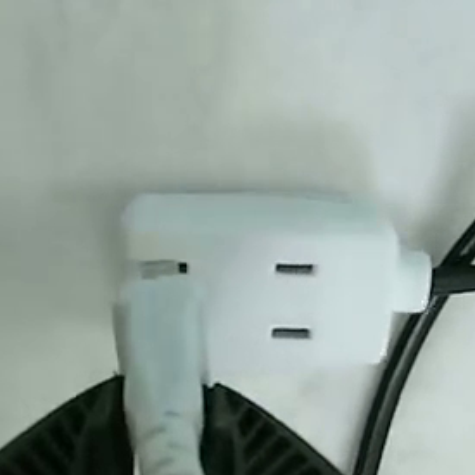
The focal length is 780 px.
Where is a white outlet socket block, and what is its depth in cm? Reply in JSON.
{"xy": [303, 278], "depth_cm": 15.1}
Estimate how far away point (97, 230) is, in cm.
15.7
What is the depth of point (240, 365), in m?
0.157
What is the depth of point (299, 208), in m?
0.150
